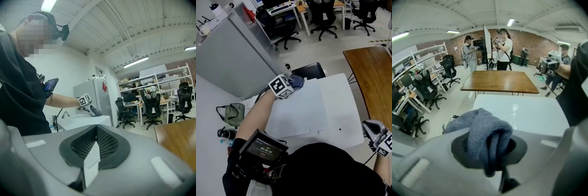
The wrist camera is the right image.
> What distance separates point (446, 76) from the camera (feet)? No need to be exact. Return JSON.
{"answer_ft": 5}
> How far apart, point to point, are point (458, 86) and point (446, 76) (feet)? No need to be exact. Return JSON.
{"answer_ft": 2}
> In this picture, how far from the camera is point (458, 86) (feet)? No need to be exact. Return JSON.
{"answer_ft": 7}
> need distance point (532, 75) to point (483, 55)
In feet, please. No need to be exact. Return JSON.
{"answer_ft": 11}
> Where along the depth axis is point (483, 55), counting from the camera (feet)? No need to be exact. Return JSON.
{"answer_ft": 11}
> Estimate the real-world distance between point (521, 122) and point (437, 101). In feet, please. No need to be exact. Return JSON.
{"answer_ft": 7}
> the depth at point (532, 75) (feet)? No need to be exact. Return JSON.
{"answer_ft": 8}
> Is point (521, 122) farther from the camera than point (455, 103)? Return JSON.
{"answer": false}
